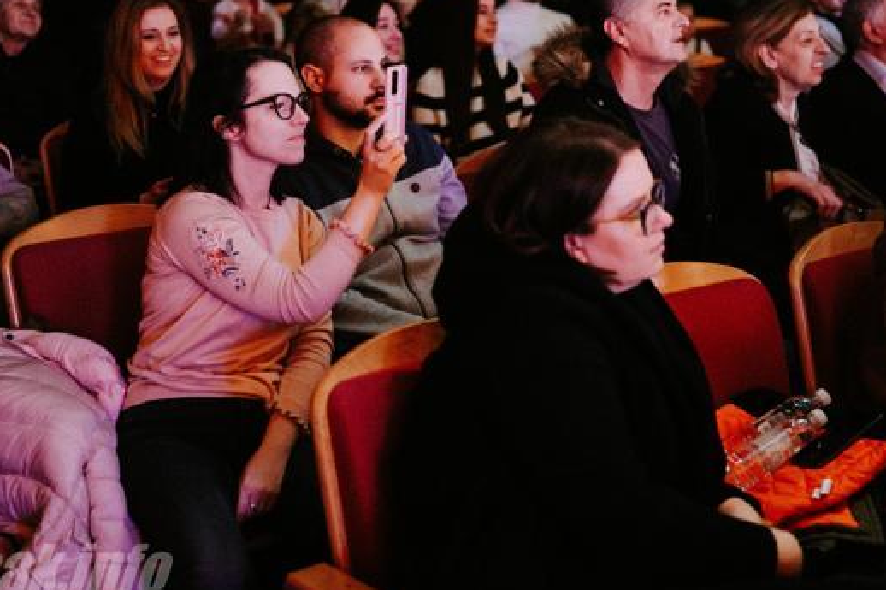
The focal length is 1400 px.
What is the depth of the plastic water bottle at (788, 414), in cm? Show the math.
Edge pixels: (753, 426), (831, 403)
Actual size ≈ 14.7 cm
Size in pixels = sqrt((831 - 753)^2 + (426 - 403)^2) = 81 px
Depth = focal length * actual size / size in pixels = 1400 * 14.7 / 81 = 254.1 cm
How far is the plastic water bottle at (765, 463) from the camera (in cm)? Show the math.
Edge pixels: (725, 476), (824, 414)
Actual size ≈ 20.4 cm
Size in pixels = sqrt((824 - 725)^2 + (476 - 414)^2) = 117 px
Depth = focal length * actual size / size in pixels = 1400 * 20.4 / 117 = 244.1 cm
